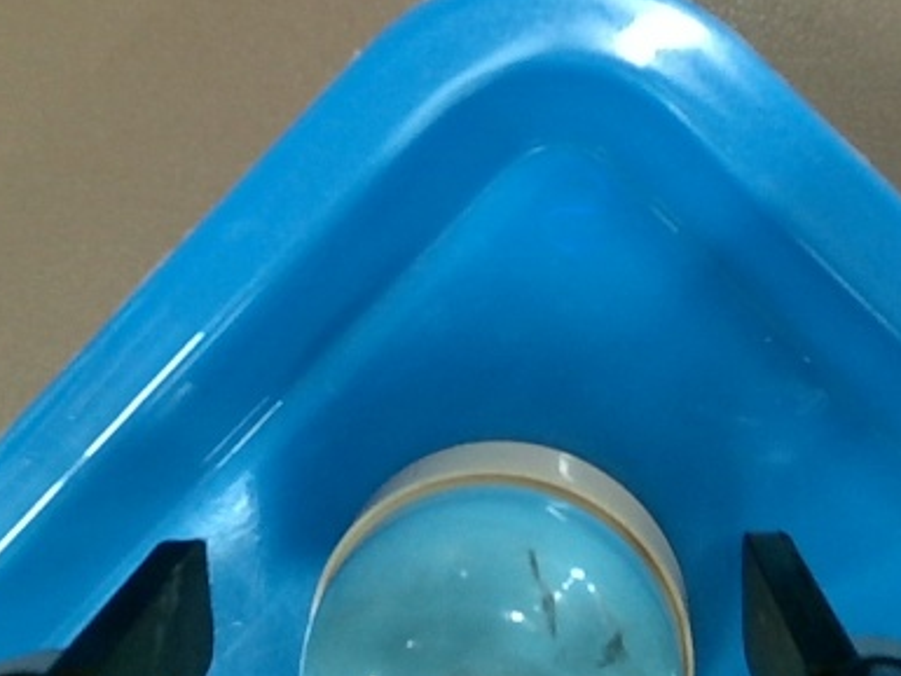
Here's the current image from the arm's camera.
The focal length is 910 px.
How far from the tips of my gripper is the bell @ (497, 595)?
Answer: Approx. 3.6 centimeters
